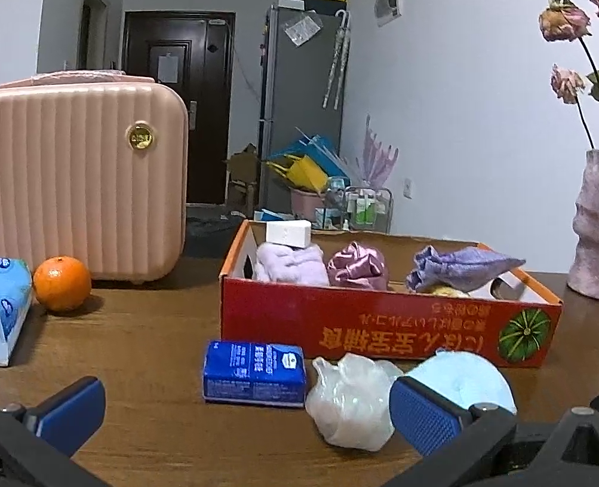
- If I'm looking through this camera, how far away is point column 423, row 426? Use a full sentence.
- Point column 423, row 426 sits 11.4 cm from the camera.
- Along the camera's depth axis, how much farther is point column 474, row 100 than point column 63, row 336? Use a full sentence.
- Along the depth axis, point column 474, row 100 lies beyond point column 63, row 336 by 105.1 cm.
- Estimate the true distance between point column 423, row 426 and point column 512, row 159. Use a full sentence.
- A straight line from point column 423, row 426 to point column 512, row 159 would be 130.1 cm long.
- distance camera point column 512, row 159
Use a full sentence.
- Point column 512, row 159 is at a depth of 122.3 cm.
